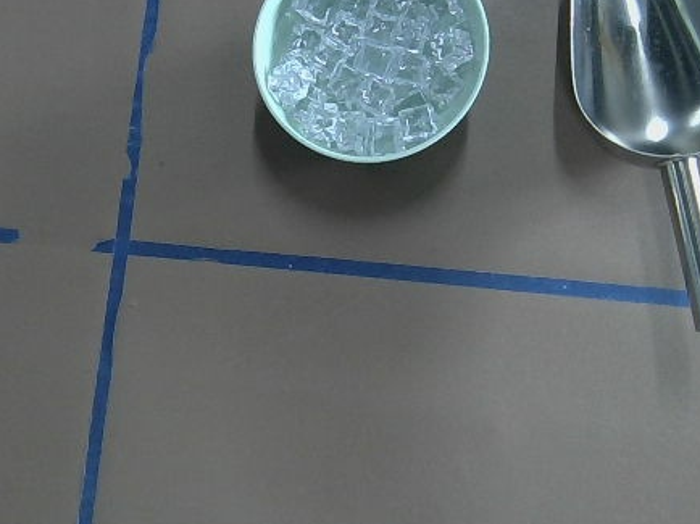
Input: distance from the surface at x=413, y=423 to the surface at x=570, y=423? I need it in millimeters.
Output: About 93 mm.
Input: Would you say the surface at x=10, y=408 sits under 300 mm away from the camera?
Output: No.
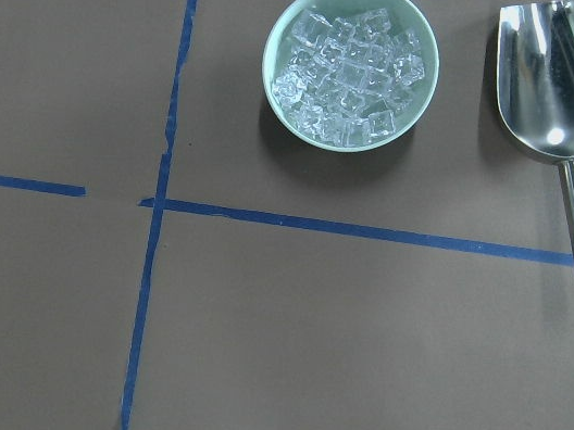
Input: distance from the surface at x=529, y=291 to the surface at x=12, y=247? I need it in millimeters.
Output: About 464 mm.
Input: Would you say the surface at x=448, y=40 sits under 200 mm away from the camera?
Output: No.
